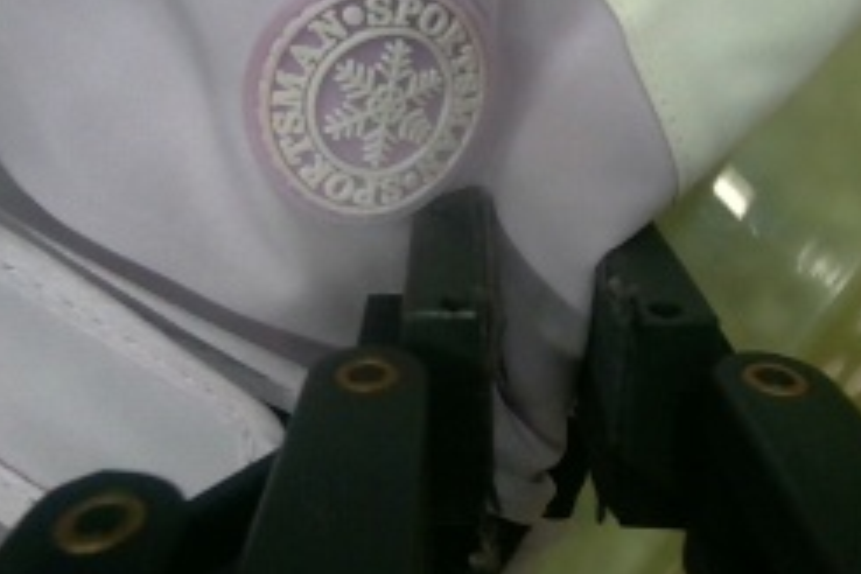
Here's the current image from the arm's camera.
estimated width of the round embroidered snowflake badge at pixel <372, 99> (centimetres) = 3
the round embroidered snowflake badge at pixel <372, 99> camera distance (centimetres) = 8
